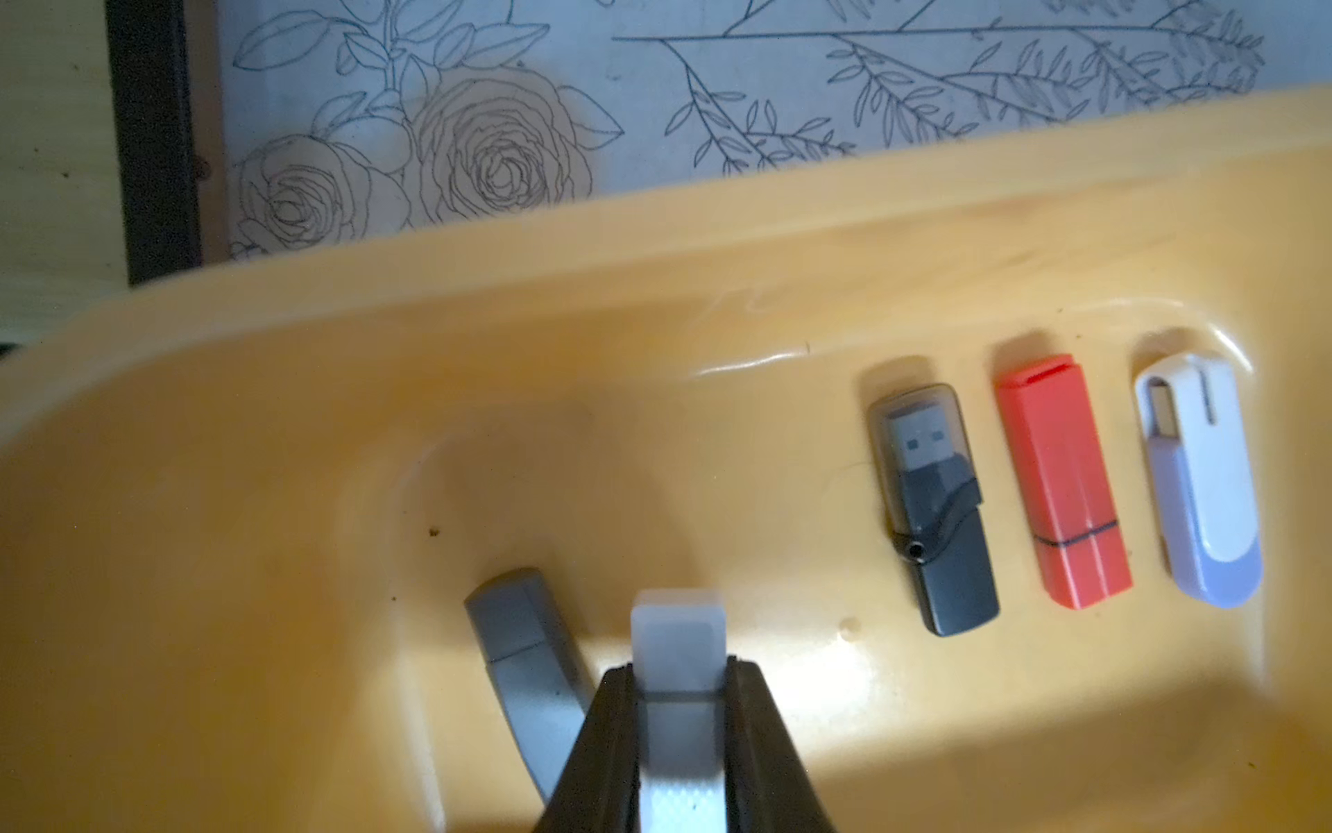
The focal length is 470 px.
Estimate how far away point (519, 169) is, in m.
0.10
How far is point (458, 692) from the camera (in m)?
0.10
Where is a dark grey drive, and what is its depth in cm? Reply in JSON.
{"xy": [938, 518], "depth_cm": 10.4}
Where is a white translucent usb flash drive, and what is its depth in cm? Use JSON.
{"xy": [677, 634], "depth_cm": 8.7}
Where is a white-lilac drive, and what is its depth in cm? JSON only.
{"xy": [1201, 475], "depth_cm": 10.5}
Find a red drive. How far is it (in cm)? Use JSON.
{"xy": [1061, 484], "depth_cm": 10.4}
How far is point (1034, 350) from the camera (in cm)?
10.5
